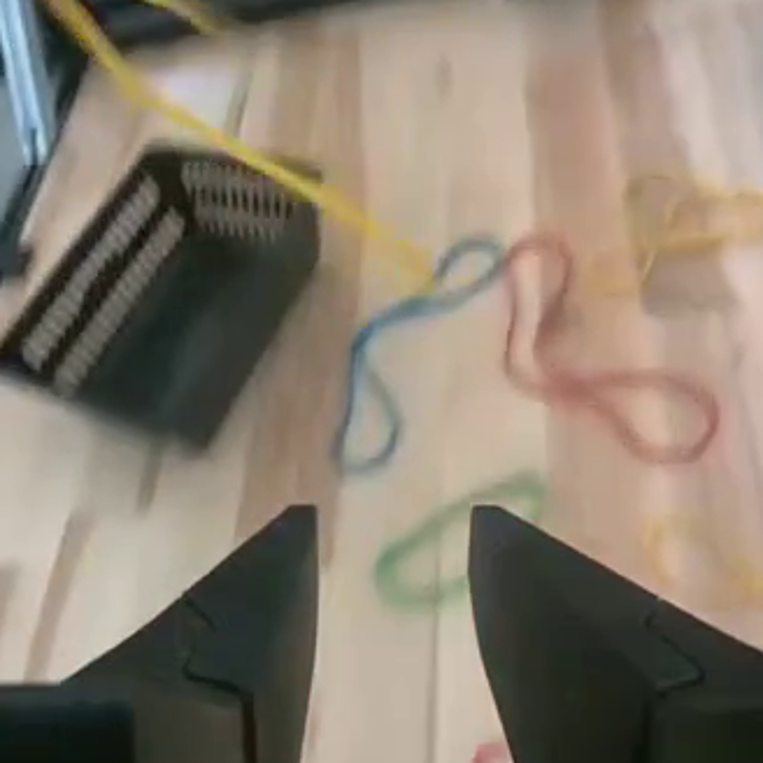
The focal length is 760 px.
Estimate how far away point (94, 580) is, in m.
0.34
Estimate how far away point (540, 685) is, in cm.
8.0
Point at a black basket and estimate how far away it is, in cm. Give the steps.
Position in the image: (143, 331)
Opposite edges: (96, 407), (242, 166)
Size in the image = sqrt((242 - 96)^2 + (407 - 166)^2) = 282 px
True size: about 14.4 cm
Depth = focal length * true size / size in the image = 760 * 14.4 / 282 = 38.8 cm
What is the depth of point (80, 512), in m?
0.36
